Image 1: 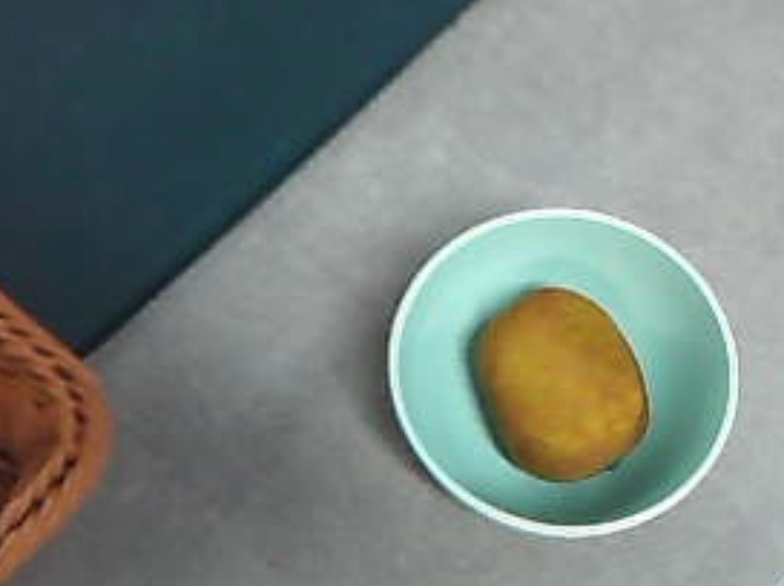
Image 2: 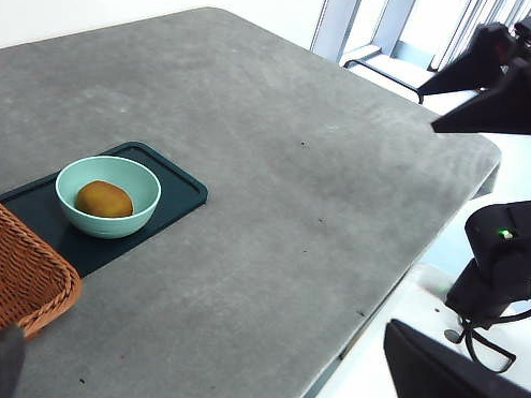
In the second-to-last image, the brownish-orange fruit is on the right.
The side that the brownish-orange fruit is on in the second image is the left.
